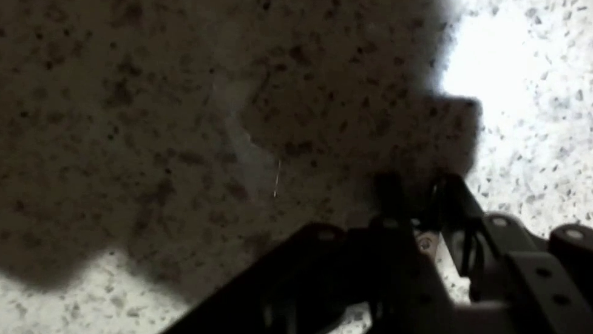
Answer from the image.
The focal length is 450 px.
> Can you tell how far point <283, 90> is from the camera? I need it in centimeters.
about 15 cm
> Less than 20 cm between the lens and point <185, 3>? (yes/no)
yes
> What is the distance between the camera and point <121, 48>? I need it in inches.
about 6 in
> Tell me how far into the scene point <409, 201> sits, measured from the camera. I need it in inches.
about 7 in
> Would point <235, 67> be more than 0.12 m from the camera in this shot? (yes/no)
yes
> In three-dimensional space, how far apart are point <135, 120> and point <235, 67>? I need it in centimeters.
about 4 cm
